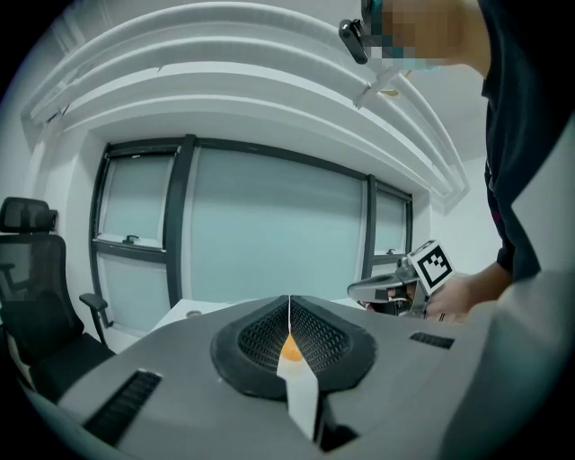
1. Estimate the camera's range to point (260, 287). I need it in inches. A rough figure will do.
Estimated at 41 inches.
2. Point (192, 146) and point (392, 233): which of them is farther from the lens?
Point (392, 233), by depth.
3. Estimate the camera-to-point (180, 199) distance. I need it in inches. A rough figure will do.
31 inches, roughly.
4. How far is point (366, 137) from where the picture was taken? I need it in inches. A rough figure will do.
38 inches or so.
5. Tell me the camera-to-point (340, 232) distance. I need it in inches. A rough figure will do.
The camera is 49 inches from point (340, 232).
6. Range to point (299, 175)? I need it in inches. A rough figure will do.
It's roughly 45 inches from the lens.
